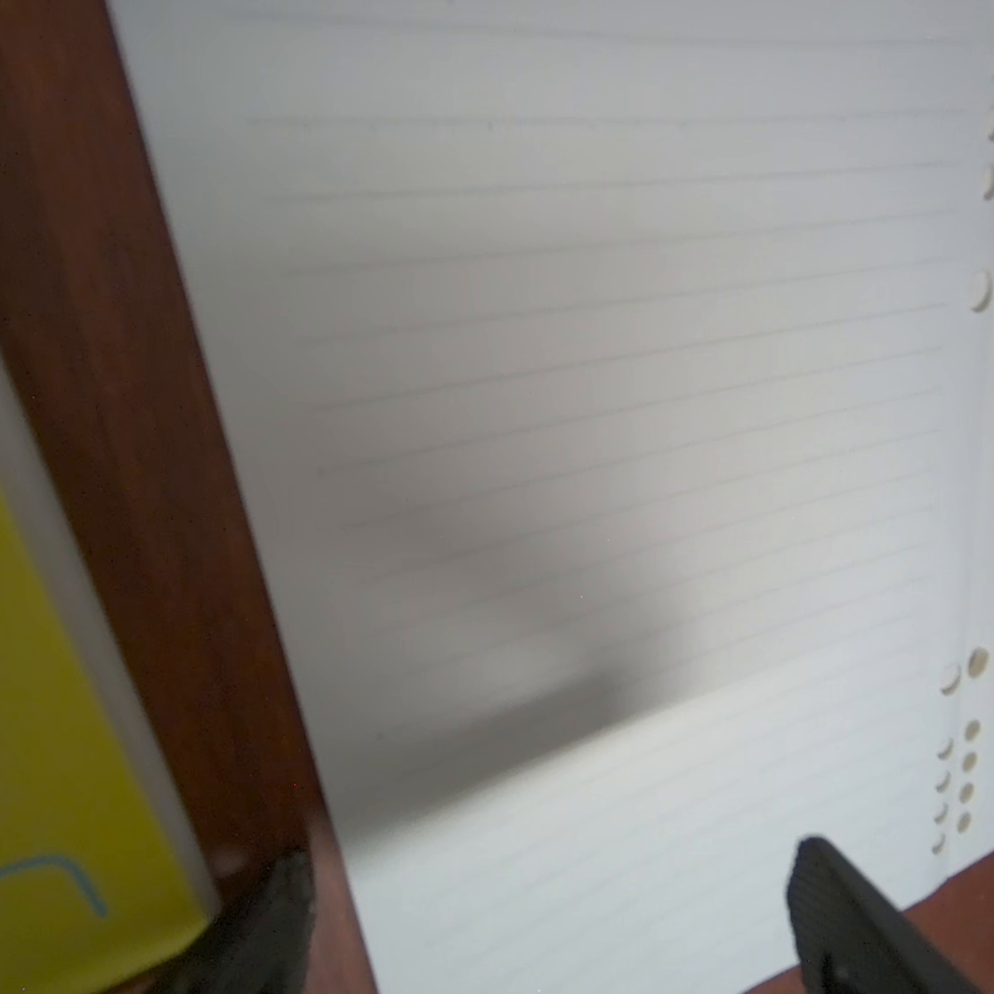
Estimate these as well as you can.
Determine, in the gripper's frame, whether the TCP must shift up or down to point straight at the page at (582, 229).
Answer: up
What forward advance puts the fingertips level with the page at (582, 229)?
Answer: ~1.5 in
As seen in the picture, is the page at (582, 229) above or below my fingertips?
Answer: above
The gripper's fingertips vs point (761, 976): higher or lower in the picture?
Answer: higher
